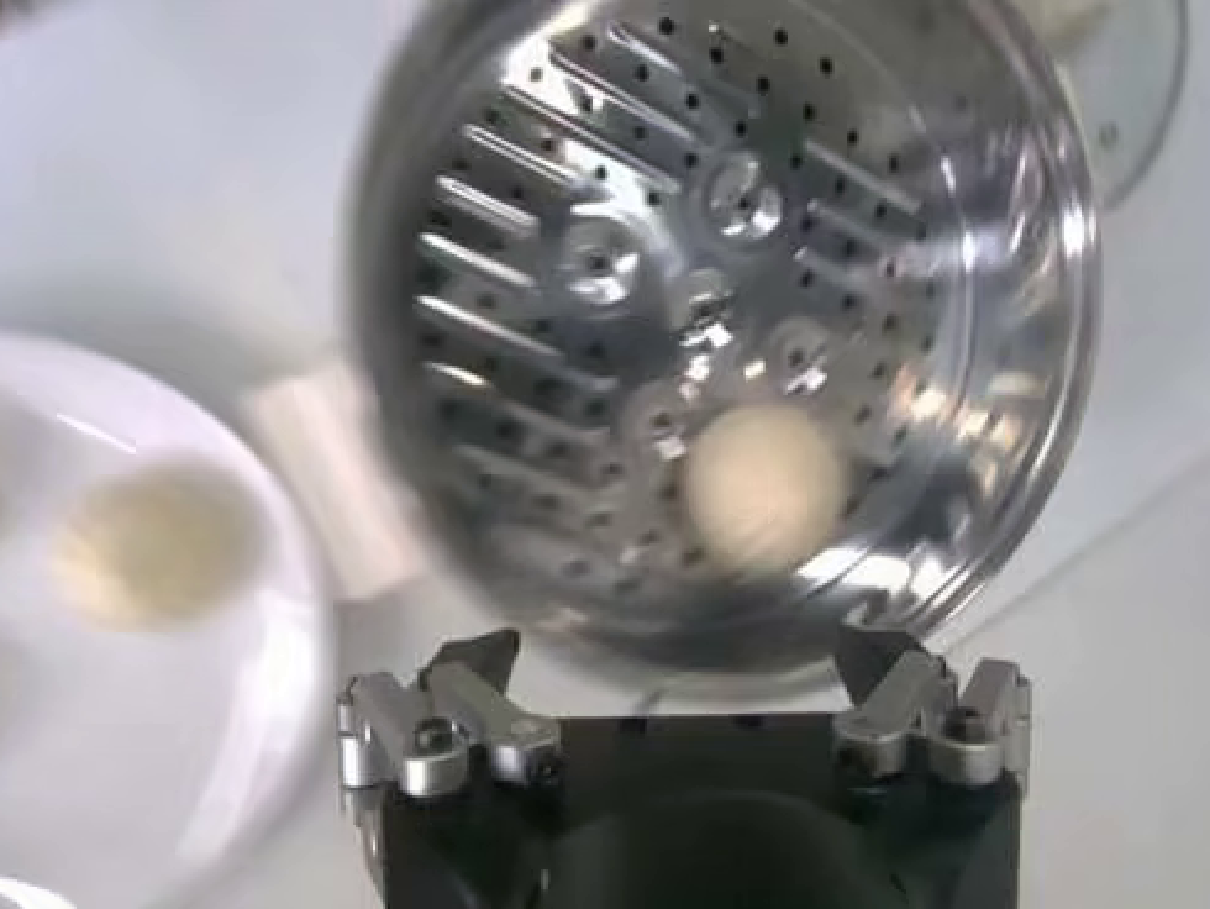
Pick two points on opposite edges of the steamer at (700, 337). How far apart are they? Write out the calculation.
True span: about 28.7 cm
Edge pixels: (359, 337), (1092, 337)
Apparent span = 1092 - 359 = 733 px
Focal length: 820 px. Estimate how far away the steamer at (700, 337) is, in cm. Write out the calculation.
Depth = focal length * true span / apparent span = 820 * 28.7 / 733 = 32.1 cm
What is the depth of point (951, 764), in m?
0.15
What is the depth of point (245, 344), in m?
0.44
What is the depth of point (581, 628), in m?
0.31
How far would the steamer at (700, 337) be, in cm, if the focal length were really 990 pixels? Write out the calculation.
Depth = focal length * true span / apparent span = 990 * 28.7 / 733 = 38.8 cm
